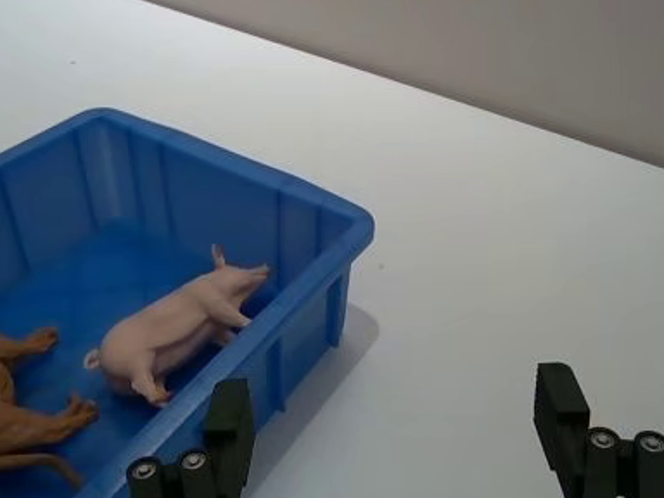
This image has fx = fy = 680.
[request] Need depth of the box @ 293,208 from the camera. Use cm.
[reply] 33.2
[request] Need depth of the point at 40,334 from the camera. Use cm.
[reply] 30.8
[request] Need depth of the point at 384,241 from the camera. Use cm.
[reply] 41.3
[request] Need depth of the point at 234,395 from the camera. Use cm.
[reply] 16.9
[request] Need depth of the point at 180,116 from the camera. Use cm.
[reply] 51.1
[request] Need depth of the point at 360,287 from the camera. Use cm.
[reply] 38.1
